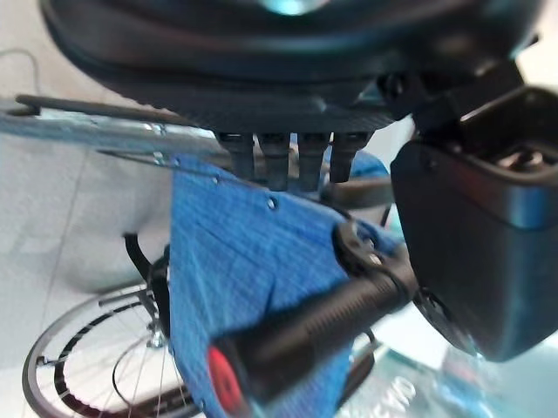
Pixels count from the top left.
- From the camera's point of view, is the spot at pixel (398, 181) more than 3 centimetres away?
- yep
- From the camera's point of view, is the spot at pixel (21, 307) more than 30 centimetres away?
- yep
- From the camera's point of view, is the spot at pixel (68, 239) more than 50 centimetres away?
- yep
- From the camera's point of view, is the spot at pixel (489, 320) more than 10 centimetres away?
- nope
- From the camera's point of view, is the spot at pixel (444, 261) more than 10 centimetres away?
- nope
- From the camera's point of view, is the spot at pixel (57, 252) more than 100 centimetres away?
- nope
